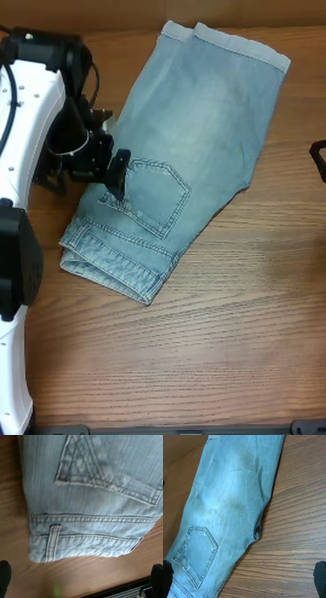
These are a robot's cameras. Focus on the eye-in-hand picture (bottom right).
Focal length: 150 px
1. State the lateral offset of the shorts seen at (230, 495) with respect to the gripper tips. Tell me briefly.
Should be 32 mm to the left.
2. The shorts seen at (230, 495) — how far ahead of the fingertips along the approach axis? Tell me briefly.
Approx. 279 mm.
